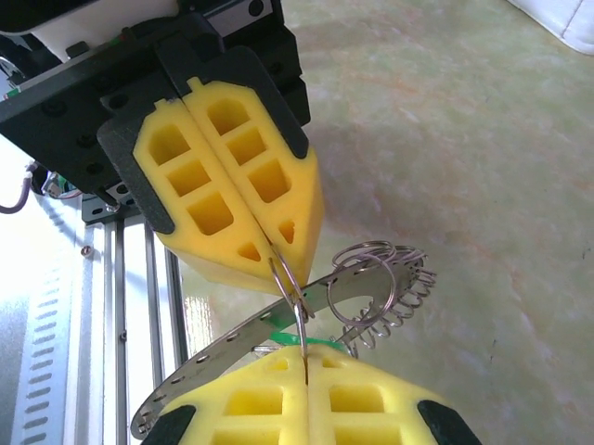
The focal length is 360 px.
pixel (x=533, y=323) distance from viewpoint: 27.2 centimeters.
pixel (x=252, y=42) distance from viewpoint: 14.5 centimeters.
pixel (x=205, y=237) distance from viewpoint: 10.0 centimeters.
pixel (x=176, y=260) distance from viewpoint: 33.4 centimeters.
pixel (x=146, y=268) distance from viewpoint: 33.3 centimeters.
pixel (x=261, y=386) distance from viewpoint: 7.1 centimeters.
